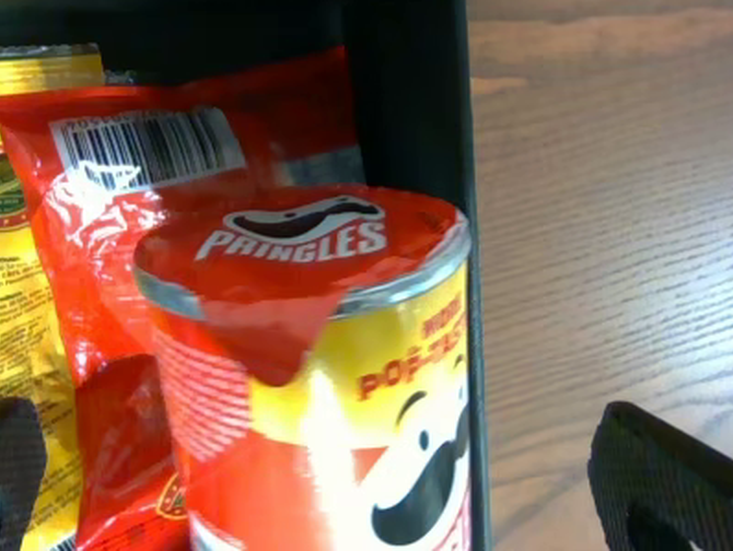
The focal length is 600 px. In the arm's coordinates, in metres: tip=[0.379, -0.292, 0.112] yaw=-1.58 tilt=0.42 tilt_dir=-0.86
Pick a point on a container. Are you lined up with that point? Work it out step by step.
Container: at (304, 282)
Going straight down, the gripper lands at: (290, 405)
Gap right in the image ≈ 0.003 m
Gap up in the image ≈ 0.021 m
Image right, in the arm's axes = (cos(yaw), sin(yaw)) = (cos(-1.58), sin(-1.58)) = (-0.009, -1.000)
Image up, in the arm's axes = (-sin(yaw), cos(yaw)) = (1.000, -0.009)
Move = gap right × image right + gap up × image up = 0.003 × (-0.009, -1.000) + 0.021 × (1.000, -0.009) = (0.021, -0.003) m
Target = tip + move = (0.379, -0.292) + (0.021, -0.003) = (0.400, -0.295) m
Length of the move = √(0.021² + (-0.003)²) = 0.021 m
Lined up (within 0.02 m)? 0.021 ≥ 0.02, so no
